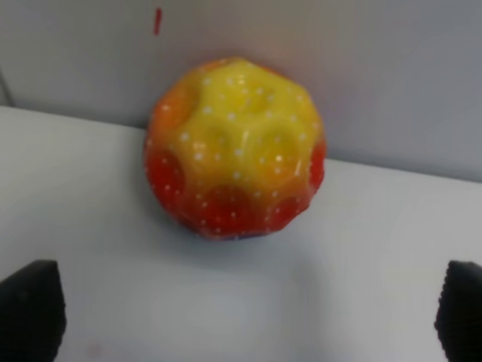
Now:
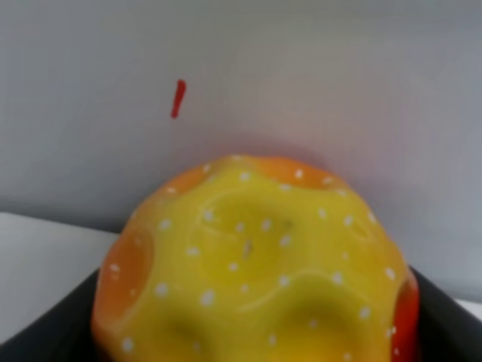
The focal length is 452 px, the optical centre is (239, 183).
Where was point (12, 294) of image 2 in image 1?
[52, 163]
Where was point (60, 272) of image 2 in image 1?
[81, 151]
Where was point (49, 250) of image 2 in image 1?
[72, 138]
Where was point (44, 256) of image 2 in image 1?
[70, 142]
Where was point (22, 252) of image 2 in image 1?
[55, 140]
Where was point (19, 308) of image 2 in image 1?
[58, 170]
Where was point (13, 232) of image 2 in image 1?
[48, 129]
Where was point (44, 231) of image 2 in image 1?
[68, 128]
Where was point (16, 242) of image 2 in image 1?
[51, 134]
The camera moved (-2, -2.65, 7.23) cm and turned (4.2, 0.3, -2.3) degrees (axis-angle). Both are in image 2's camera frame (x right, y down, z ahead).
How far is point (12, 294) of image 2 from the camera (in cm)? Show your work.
Same point in image 1: (52, 163)
Lens distortion: small
With the camera's turn undone = (52, 163) rotated by (-4.2, -0.3, 2.3) degrees = (50, 189)
Disparity in y = 189 − 294 = -105 px
Pixels from centre = 189 − 183 = 6 px
Depth = (focal length × move down − pixels from centre × move ahead) / disparity = (452 × (-2.65) − 6 × 7.23) / (-105) = (-1197.8 − 43.38) / (-105) = -1241.18 / (-105) = 11.8 cm
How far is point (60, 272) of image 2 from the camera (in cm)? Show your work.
Same point in image 1: (81, 151)
Lens distortion: small
With the camera's turn undone = (81, 151) rotated by (-4.2, -0.3, 2.3) degrees = (80, 178)
Disparity in y = 178 − 272 = -94 px
Pixels from centre = 178 − 183 = -5 px
Depth = (focal length × move down − pixels from centre × move ahead) / disparity = (452 × (-2.65) − (-5) × 7.23) / (-94) = (-1197.8 − (-36.15)) / (-94) = -1161.65 / (-94) = 12.4 cm
